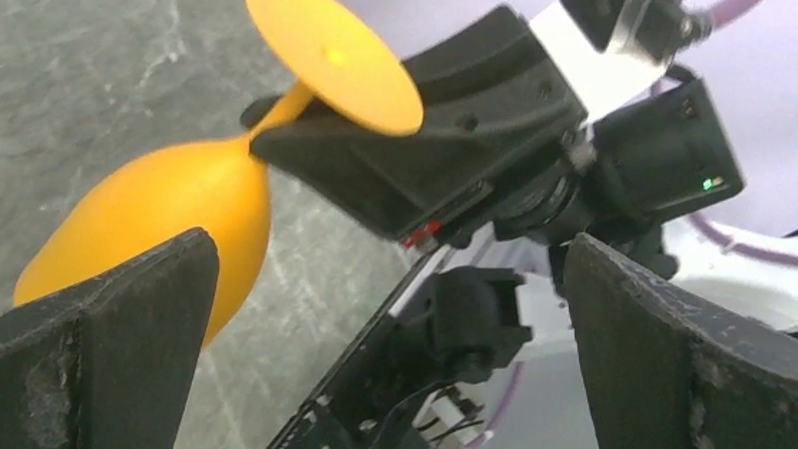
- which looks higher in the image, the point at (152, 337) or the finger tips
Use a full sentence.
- In the image, the finger tips appear higher than the point at (152, 337).
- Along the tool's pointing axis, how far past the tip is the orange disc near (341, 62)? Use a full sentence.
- The approach-axis offset between the TCP and the orange disc near (341, 62) is 7.7 centimeters.
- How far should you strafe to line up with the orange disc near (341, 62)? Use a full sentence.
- The lateral move that lines the hand up with the orange disc near (341, 62) is 1.9 centimeters to the left.
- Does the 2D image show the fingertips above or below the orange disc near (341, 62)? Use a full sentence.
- The fingertips appear below the orange disc near (341, 62) in the 2D image.
